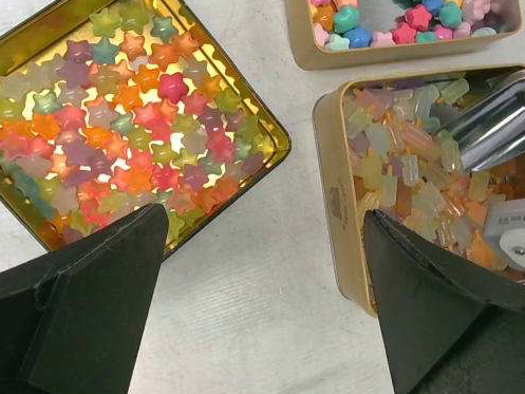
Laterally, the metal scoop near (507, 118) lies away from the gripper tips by 7.0 in right.
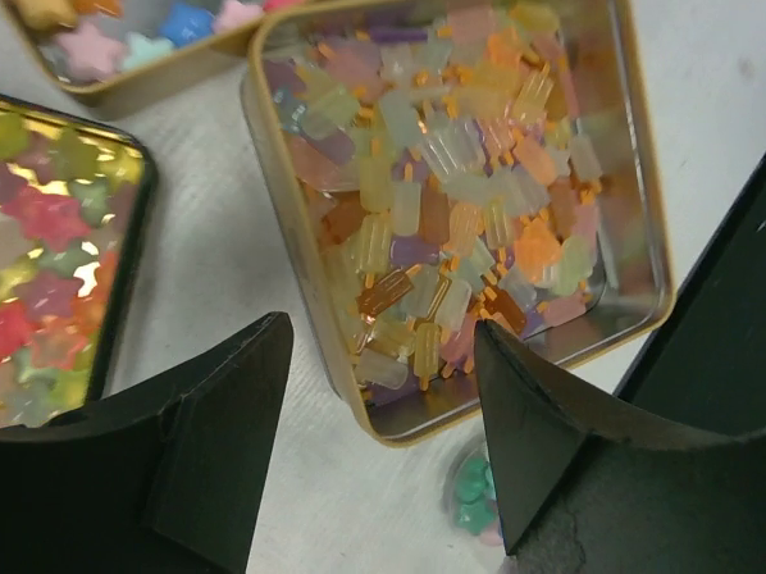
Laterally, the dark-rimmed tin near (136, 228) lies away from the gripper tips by 3.5 in left.
